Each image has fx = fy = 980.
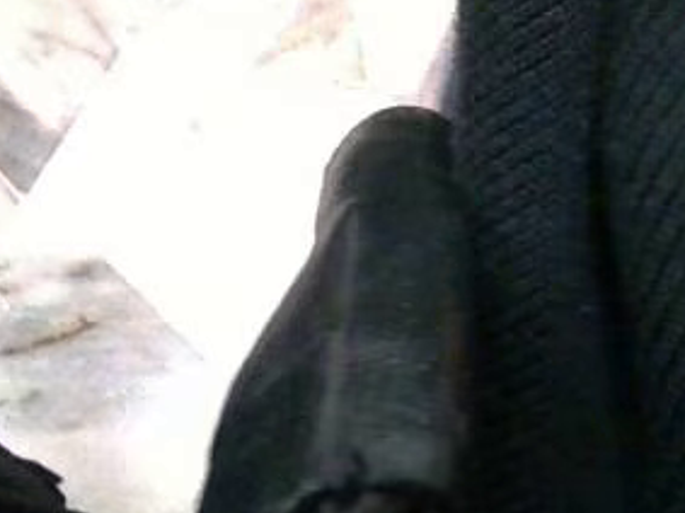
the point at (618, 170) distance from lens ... 7 cm
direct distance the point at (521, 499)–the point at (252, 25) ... 103 cm
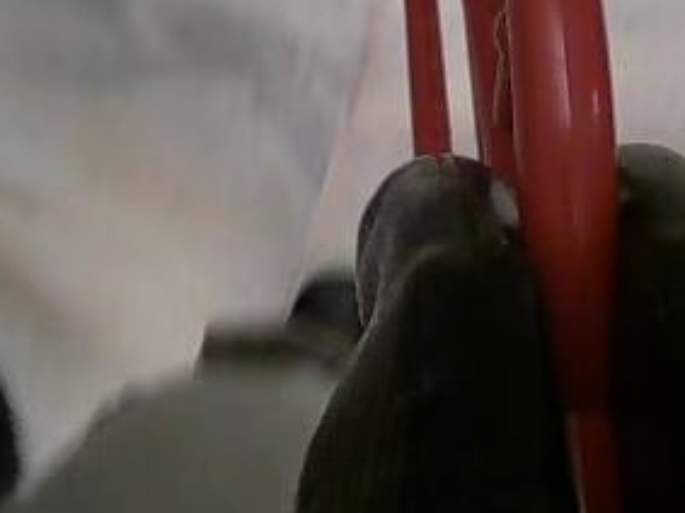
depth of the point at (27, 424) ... 67 cm
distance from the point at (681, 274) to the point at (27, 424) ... 66 cm
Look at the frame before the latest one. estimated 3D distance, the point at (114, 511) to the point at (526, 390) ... 83 cm
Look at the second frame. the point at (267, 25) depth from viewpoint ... 62 cm
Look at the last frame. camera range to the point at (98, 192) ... 65 cm
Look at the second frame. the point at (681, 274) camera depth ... 7 cm
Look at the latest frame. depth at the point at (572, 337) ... 7 cm
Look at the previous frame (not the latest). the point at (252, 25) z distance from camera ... 106 cm
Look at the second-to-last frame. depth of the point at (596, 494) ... 7 cm
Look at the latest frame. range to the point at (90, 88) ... 64 cm
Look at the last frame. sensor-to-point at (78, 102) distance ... 64 cm
